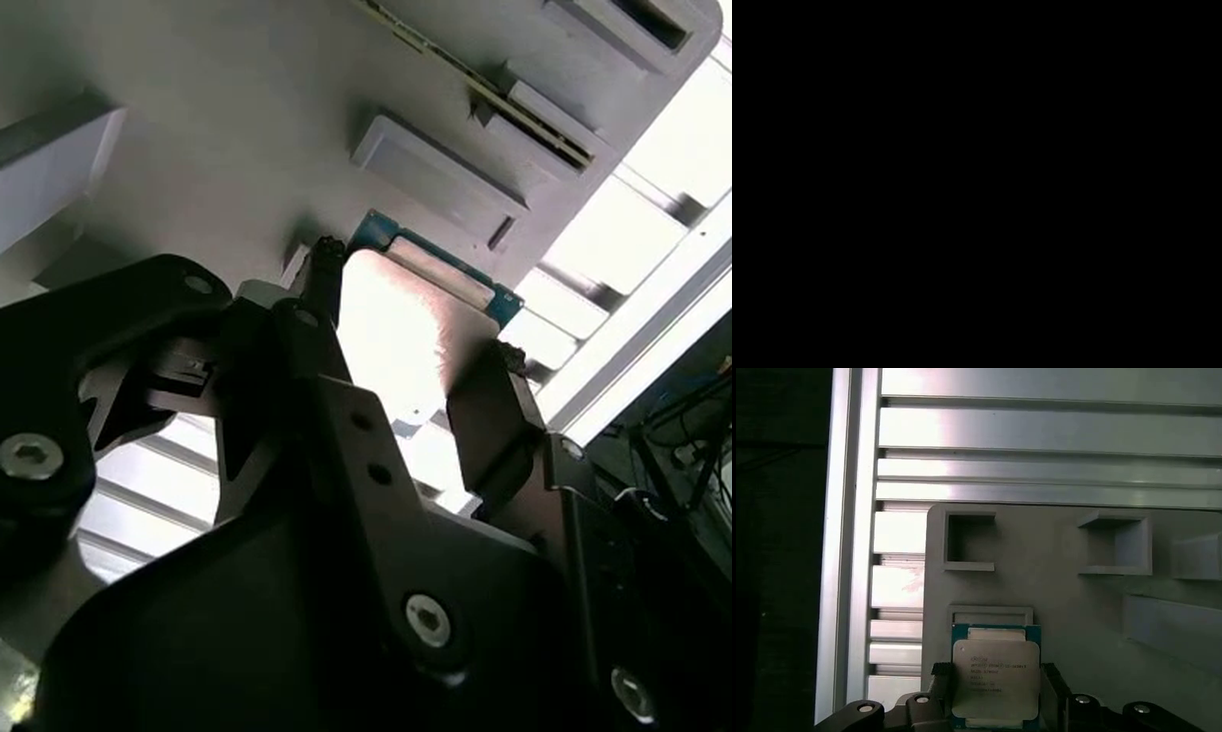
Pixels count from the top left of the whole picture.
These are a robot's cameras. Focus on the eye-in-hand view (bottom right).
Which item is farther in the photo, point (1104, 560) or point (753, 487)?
point (753, 487)

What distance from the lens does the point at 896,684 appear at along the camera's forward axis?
0.739 ft

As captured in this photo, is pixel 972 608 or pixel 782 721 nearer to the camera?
pixel 972 608

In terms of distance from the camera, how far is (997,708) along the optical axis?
15.1cm

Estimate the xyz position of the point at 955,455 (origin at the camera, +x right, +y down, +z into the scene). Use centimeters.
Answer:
(-1.8, -7.1, 23.8)

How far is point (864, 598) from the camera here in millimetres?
230

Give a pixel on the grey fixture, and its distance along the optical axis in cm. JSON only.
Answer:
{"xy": [1057, 593], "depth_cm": 22.3}

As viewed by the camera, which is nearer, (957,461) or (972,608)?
(972,608)

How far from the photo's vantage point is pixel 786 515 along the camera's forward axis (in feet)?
3.513

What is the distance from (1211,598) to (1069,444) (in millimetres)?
153

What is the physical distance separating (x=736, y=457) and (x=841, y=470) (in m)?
1.057

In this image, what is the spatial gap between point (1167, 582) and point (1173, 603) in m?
0.060

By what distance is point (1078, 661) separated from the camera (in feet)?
0.725

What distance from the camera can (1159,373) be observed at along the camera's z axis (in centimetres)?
24.0

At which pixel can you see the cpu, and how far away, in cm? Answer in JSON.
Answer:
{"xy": [996, 678], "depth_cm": 15.1}

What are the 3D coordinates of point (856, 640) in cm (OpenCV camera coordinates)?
(-8.9, 6.6, 22.8)

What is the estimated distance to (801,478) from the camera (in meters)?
1.080

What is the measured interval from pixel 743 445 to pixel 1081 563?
1.216m

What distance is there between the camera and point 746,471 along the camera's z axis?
3.308 ft
